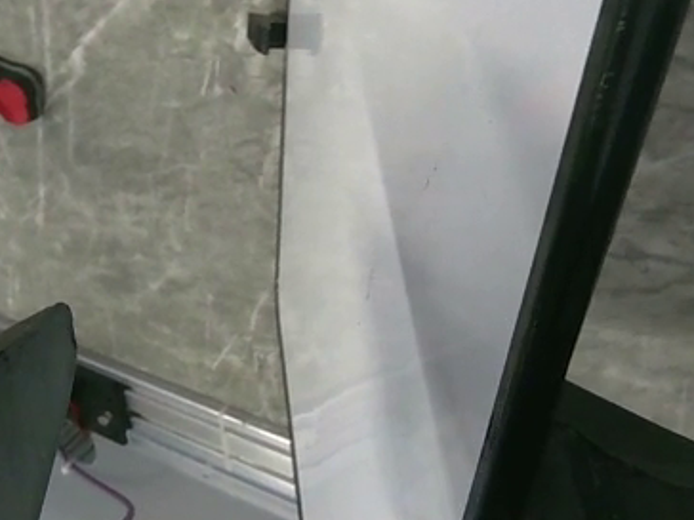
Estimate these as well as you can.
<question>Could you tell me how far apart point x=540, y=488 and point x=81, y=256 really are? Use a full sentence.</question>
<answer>The vector from point x=540, y=488 to point x=81, y=256 has a length of 53.0 centimetres.</answer>
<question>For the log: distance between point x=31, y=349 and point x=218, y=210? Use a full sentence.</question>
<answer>A string stretched from point x=31, y=349 to point x=218, y=210 would measure 35.5 centimetres.</answer>
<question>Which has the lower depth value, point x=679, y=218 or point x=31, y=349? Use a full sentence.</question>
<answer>Between point x=679, y=218 and point x=31, y=349, the one that comes first in depth is point x=31, y=349.</answer>
